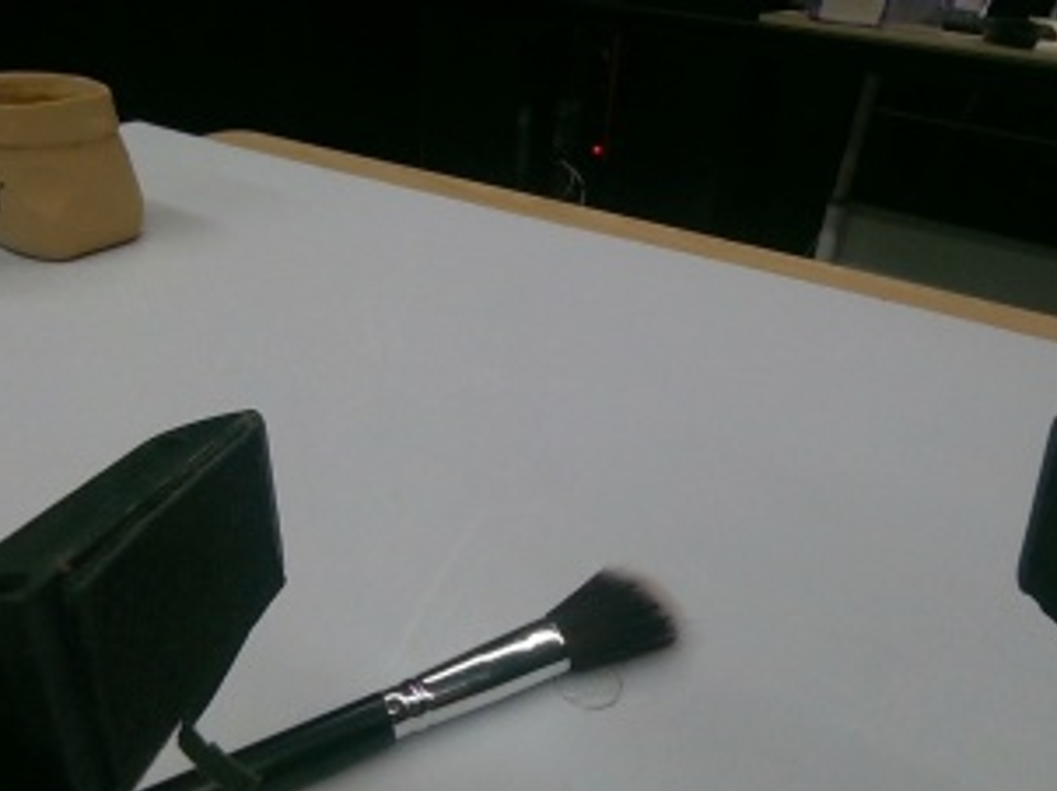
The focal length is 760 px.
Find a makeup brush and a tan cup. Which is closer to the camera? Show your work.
Makeup brush: at (607, 624), depth ≈ 19.5 cm
Tan cup: at (40, 148), depth ≈ 36.3 cm
Compare the depths: 19.5 < 36.3
Closer: makeup brush
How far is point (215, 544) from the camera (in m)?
0.074
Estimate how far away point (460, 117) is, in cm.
149.2
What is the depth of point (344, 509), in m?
0.246
